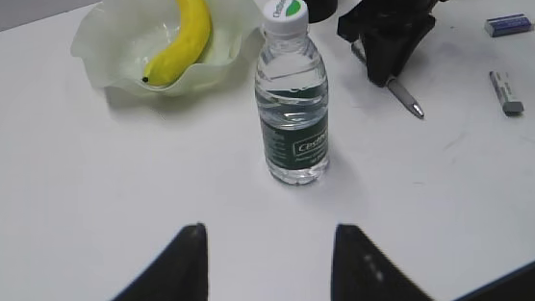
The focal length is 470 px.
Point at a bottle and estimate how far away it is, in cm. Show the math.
Pixel: (291, 72)
Edge pixels: (255, 90), (327, 90)
Size in pixels = 327 − 255 = 72 px
Physical size ≈ 5.6 cm
Depth = focal length × physical size ÷ size in pixels = 470 × 5.6 ÷ 72 = 36.6 cm
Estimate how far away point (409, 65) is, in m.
0.52
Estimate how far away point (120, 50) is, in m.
0.58
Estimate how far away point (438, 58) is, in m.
0.53
